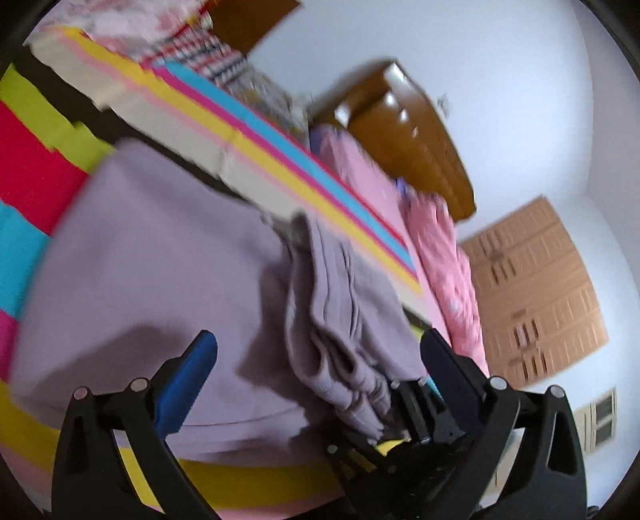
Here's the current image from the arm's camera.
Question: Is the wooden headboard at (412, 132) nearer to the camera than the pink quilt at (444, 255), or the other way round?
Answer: The pink quilt.

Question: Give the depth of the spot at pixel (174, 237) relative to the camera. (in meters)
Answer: Roughly 0.166 metres.

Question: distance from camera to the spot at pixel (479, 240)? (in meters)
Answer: Roughly 2.498 metres.

